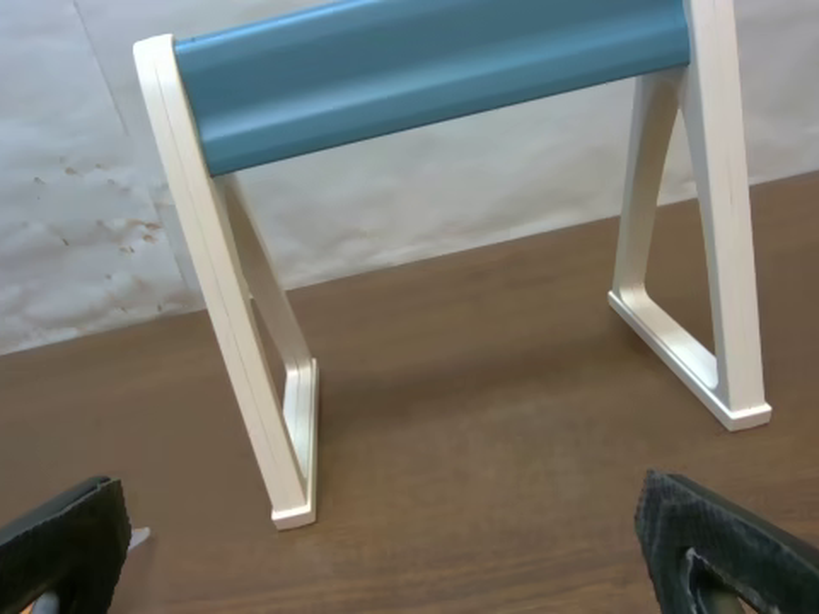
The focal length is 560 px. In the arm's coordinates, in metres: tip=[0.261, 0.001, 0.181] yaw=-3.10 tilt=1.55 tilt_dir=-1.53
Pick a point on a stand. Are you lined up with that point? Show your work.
Stand: at (422, 69)
Going straight down, the gripper lands: below the picture
Gap right in the picture ≈ 0.024 m
Gap up in the picture ≈ 0.244 m
Picture right, in the arm's axes = (cos(yaw), sin(yaw)) = (cos(-3.10), sin(-3.10)) = (-0.999, -0.042)
Picture up, in the arm's axes = (-sin(yaw), cos(yaw)) = (0.042, -0.999)
Move = gap right × picture right + gap up × picture up = 0.024 × (-0.999, -0.042) + 0.244 × (0.042, -0.999) = (-0.014, -0.245) m
Goal = tip + move = (0.261, 0.001) + (-0.014, -0.245) = (0.247, -0.244) m
Length of the move = √((-0.014)² + (-0.245)²) = 0.245 m
Lined up (within 0.02 m)? 0.245 ≥ 0.02, so no
